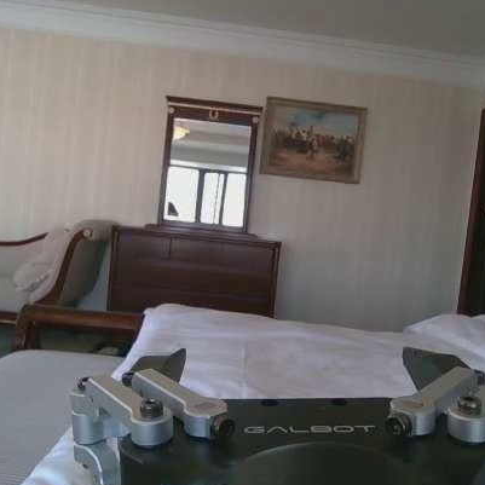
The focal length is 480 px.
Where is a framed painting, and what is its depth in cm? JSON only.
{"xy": [311, 139], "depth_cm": 379.2}
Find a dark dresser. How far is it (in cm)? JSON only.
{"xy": [179, 266], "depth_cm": 329.4}
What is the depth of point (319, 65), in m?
3.774
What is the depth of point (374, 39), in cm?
367.2
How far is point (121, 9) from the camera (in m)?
3.557
